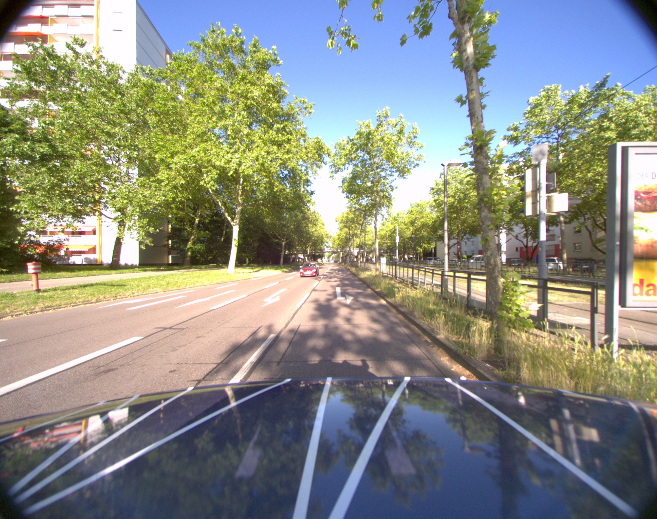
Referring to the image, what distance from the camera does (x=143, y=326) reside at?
21.4 ft

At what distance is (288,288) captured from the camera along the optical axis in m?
14.5

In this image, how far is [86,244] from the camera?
33249 mm

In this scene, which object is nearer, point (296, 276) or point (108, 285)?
point (108, 285)

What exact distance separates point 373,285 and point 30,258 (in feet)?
77.1

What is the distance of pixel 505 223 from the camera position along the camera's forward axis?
3596 millimetres

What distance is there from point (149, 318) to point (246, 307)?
2.96 meters

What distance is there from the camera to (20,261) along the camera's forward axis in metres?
14.4

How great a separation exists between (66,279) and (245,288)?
1120 cm

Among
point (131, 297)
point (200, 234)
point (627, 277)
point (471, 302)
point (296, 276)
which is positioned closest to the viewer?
point (627, 277)

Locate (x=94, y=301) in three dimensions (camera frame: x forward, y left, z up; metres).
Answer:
(9.54, 9.73, -1.63)

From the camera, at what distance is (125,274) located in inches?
726

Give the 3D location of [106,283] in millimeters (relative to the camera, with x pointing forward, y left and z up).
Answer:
(12795, 12370, -1167)

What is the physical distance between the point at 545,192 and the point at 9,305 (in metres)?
16.1

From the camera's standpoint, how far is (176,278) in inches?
655

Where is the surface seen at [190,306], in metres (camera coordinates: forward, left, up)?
(9.27, 5.60, -1.78)

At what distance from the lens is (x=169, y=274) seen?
19.4 m

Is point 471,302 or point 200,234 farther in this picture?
point 200,234

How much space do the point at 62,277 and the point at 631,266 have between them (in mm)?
23752

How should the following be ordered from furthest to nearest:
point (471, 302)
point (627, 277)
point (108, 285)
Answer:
point (108, 285) > point (471, 302) > point (627, 277)

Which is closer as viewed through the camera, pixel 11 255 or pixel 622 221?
pixel 622 221

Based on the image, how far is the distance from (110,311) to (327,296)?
27.4ft

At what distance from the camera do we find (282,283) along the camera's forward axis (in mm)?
17480
